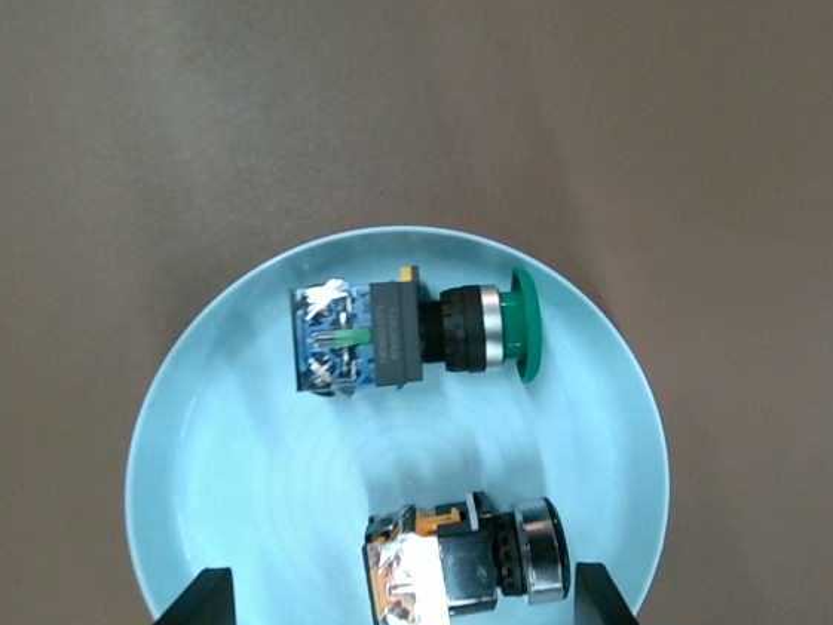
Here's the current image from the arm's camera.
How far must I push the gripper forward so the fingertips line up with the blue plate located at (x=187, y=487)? 3.8cm
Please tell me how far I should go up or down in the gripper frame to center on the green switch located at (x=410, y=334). 6.8cm up
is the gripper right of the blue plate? yes
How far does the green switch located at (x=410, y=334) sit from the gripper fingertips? 7.1cm
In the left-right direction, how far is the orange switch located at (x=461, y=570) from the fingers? 1.6cm right
